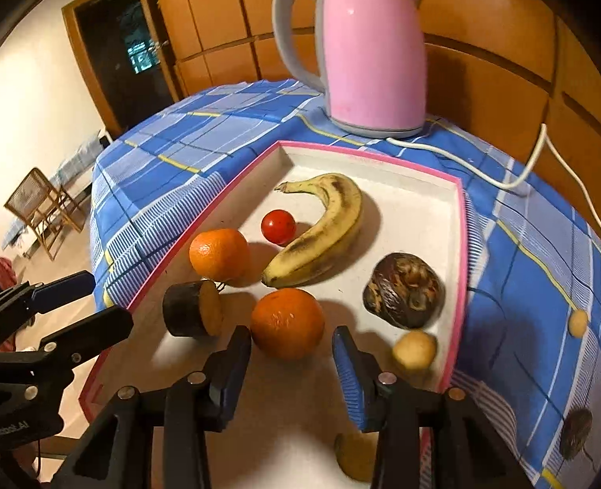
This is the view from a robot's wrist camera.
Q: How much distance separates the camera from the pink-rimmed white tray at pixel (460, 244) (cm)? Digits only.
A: 13.9
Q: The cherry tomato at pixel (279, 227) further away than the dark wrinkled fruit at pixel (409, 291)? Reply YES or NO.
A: YES
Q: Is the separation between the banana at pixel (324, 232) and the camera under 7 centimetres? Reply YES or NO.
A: NO
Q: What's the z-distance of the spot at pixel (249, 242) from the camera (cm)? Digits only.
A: 19.1
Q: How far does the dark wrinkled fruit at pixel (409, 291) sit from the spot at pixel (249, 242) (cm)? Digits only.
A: 12.5
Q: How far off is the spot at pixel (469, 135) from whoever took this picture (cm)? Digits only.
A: 29.0
